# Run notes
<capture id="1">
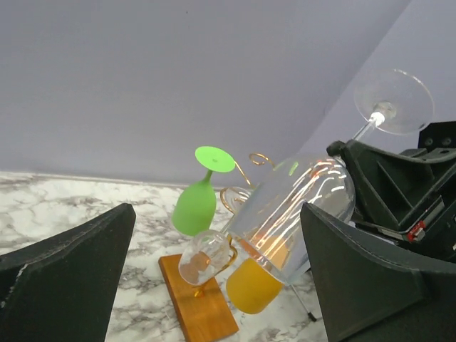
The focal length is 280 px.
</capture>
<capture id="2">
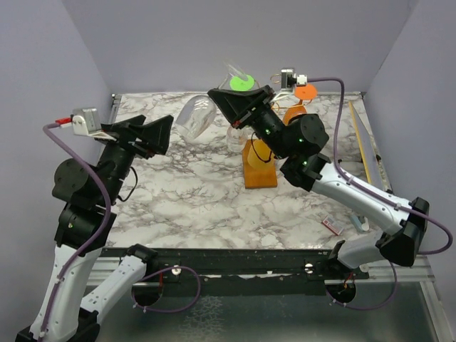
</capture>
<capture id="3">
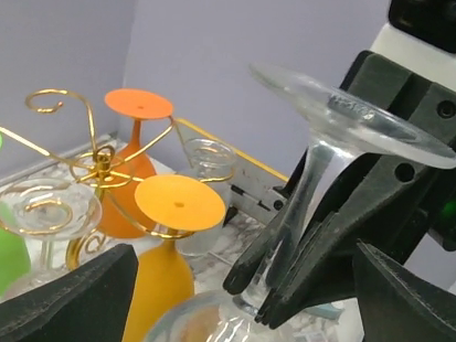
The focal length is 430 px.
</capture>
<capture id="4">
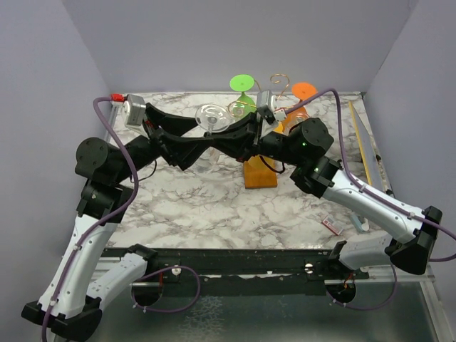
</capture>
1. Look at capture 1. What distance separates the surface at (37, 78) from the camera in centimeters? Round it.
56 centimeters
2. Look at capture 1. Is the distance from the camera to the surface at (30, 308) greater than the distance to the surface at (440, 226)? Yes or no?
No
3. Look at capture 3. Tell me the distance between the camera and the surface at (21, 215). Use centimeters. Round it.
32 centimeters
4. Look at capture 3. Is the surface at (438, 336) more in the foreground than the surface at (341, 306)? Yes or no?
Yes
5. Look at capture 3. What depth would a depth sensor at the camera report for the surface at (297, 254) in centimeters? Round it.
15 centimeters
